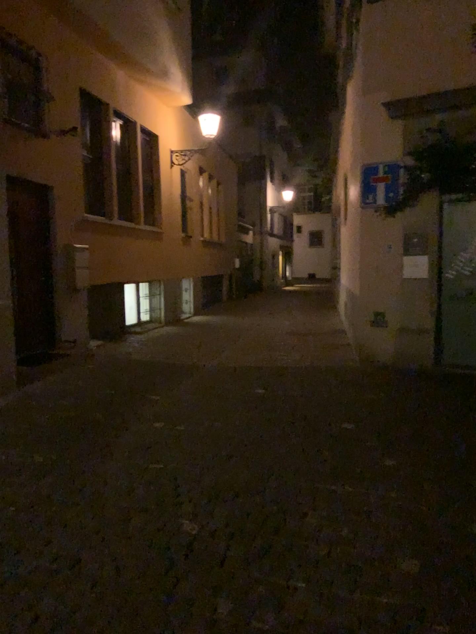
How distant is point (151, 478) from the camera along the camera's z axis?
11.8ft

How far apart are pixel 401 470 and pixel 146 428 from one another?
7.10 ft

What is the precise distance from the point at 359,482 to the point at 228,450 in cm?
106

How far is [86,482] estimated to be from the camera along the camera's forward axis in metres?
3.52

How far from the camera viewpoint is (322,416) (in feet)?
15.7

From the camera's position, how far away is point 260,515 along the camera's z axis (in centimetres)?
308

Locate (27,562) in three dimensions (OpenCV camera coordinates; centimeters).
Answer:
(-104, 126, 262)

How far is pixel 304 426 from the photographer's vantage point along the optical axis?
4547 mm

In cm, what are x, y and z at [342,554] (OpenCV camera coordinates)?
(54, 125, 268)

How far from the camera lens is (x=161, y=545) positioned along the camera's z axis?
280 centimetres

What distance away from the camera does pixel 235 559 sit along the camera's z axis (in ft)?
8.74

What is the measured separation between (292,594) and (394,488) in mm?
1237

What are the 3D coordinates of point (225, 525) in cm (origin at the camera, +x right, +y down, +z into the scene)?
(-6, 122, 298)

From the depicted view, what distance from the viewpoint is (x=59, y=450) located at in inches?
160

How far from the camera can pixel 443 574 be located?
2496mm
